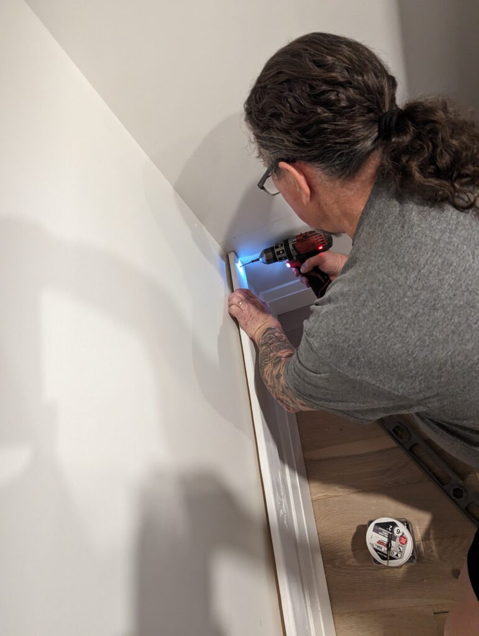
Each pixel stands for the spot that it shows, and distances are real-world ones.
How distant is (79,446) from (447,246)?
1.95 ft

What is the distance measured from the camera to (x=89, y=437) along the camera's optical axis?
22.9 inches

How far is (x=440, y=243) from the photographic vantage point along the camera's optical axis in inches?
24.1

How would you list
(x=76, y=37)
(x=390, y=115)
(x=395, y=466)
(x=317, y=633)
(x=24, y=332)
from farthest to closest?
1. (x=395, y=466)
2. (x=317, y=633)
3. (x=76, y=37)
4. (x=390, y=115)
5. (x=24, y=332)

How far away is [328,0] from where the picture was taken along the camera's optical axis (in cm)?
79

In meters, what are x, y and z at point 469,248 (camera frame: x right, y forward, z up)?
(0.34, 0.61, 0.10)

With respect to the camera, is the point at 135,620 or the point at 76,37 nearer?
the point at 135,620

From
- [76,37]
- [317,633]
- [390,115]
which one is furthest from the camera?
[317,633]

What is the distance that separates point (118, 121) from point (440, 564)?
1.43 meters

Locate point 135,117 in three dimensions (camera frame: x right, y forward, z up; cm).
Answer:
(-24, 94, 46)

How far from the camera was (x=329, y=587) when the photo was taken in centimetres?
124

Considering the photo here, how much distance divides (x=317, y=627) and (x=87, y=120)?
1.33 m

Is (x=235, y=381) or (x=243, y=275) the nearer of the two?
(x=235, y=381)

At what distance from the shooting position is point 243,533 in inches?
35.8

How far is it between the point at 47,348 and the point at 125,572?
12.8 inches

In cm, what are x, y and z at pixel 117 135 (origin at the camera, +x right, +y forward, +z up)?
(-27, 91, 40)

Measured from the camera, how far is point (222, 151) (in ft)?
3.45

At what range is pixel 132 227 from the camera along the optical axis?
85 centimetres

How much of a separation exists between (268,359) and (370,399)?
1.05 feet

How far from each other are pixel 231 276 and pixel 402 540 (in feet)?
2.96

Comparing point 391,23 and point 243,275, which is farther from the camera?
point 243,275

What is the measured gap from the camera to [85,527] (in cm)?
53

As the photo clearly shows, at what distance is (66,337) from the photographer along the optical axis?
23.3 inches
